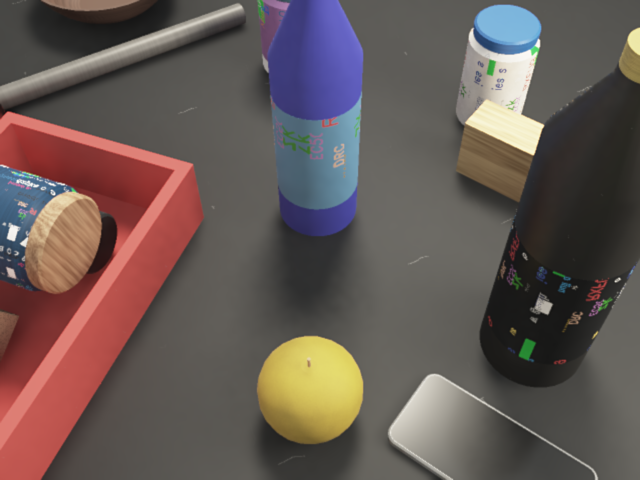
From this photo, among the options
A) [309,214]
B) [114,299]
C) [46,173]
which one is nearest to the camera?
[114,299]

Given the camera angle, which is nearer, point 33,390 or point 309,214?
point 33,390

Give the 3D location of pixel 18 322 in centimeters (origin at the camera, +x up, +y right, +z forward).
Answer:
(-7.3, -26.6, 64.9)

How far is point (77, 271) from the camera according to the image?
1.978 ft

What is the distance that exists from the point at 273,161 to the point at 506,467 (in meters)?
0.382

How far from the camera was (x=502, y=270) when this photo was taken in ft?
1.815

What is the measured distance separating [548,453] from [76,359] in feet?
1.213

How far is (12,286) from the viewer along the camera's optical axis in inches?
26.50

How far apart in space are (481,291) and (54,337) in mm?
380

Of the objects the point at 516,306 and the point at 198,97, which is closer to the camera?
the point at 516,306

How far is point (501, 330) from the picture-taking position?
58.1 cm

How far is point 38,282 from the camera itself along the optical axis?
56.3cm

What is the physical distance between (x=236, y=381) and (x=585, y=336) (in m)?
0.280

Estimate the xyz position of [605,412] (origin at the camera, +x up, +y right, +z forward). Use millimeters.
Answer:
(-139, 230, 595)

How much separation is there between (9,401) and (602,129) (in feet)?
1.619

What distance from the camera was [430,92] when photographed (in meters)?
0.835

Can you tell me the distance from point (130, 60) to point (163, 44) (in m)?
0.043

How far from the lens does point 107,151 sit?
2.228 ft

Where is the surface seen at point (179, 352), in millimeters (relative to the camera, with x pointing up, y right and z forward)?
(-97, -121, 633)

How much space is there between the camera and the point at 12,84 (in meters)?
0.812

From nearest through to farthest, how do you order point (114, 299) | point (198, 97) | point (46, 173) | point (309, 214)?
1. point (114, 299)
2. point (309, 214)
3. point (46, 173)
4. point (198, 97)

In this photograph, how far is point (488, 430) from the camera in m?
0.578
